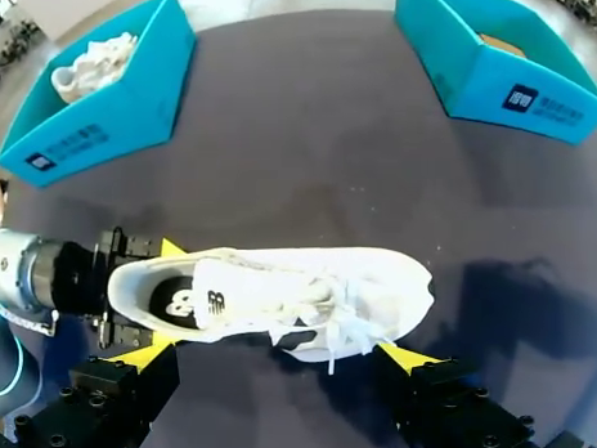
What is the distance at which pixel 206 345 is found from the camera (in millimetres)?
266

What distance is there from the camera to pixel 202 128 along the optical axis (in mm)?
361

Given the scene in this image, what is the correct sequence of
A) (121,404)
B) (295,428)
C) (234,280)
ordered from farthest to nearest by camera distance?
(295,428)
(234,280)
(121,404)

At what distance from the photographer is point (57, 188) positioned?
371 mm

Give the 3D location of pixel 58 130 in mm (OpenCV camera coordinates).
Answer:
(-344, -150, 262)

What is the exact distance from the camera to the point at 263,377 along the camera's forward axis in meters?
0.251

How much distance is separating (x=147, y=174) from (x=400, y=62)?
0.443 metres

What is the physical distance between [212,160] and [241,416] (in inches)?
12.52

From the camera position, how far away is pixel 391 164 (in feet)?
1.039

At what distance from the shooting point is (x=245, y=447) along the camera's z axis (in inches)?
8.82

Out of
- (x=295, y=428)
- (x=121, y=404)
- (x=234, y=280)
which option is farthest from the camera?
(x=295, y=428)

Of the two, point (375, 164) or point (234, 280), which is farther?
point (375, 164)

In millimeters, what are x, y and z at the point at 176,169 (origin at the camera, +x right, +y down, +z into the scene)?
(-166, -79, 342)

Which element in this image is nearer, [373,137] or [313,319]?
[313,319]

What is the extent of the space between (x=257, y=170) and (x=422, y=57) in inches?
13.80

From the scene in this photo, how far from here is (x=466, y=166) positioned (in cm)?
30.9

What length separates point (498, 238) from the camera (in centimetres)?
27.5

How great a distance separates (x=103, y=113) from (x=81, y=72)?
0.223 meters

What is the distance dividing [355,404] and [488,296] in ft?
0.647

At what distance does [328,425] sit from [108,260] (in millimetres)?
293

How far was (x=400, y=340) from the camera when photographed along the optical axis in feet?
0.829

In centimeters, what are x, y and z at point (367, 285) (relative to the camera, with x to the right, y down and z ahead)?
(5.5, 4.8, 20.6)

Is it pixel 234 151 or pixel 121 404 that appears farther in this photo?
pixel 234 151
